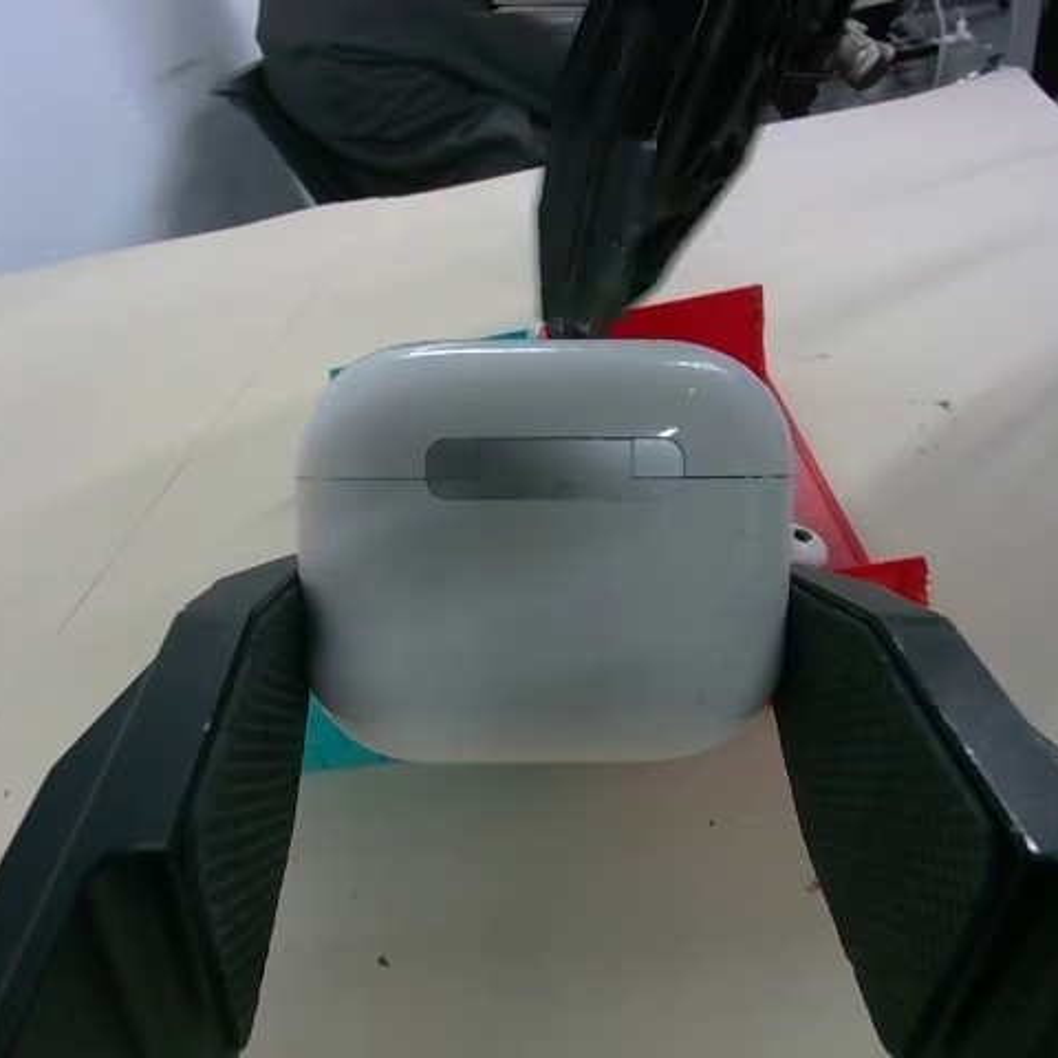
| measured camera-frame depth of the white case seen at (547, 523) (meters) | 0.086 |
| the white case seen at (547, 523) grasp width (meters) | 0.051 |
